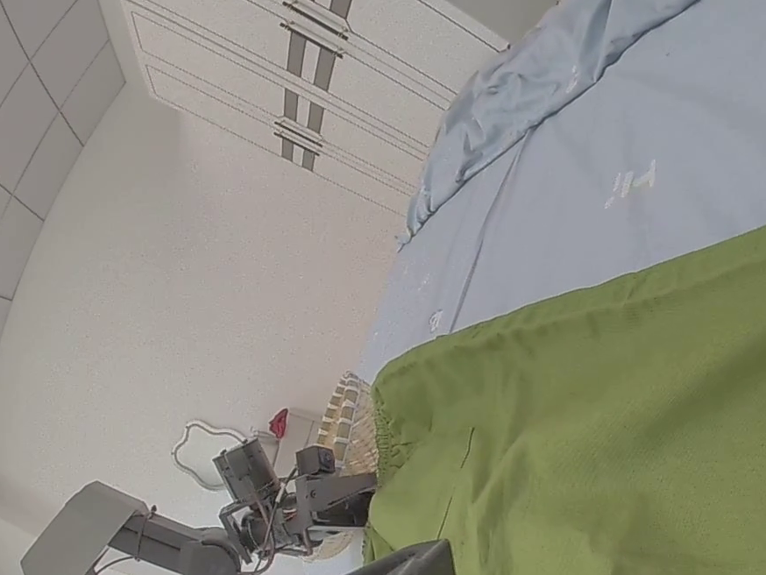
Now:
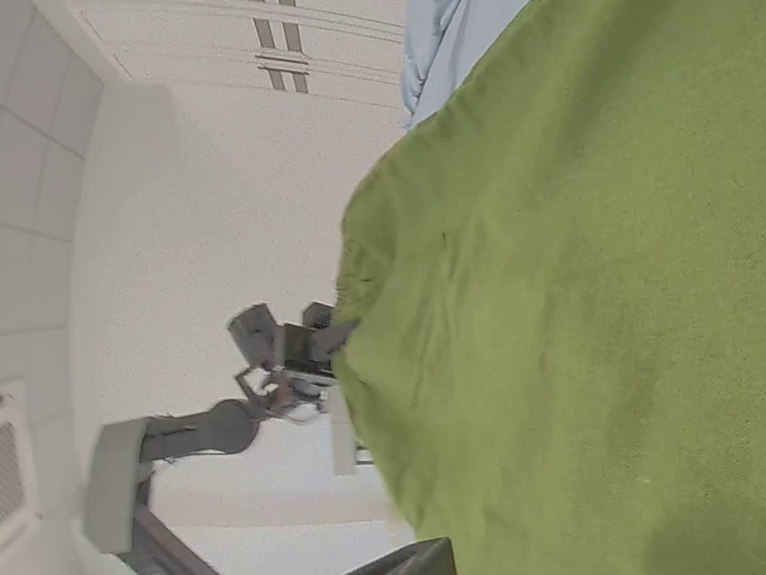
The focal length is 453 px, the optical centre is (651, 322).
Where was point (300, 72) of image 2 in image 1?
[311, 151]
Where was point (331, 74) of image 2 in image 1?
[341, 163]
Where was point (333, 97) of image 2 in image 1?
[335, 183]
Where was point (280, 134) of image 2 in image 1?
[275, 201]
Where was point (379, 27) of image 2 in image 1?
[399, 136]
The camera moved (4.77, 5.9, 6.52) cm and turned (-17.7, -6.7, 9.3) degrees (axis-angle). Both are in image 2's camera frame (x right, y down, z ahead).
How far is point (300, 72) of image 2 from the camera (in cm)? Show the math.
In image 1: (311, 151)
Lens distortion: too large to triangulate
Estimated depth ≈ 158.8 cm
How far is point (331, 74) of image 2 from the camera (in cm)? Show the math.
In image 1: (341, 163)
Lens distortion: too large to triangulate
Estimated depth ≈ 165.6 cm
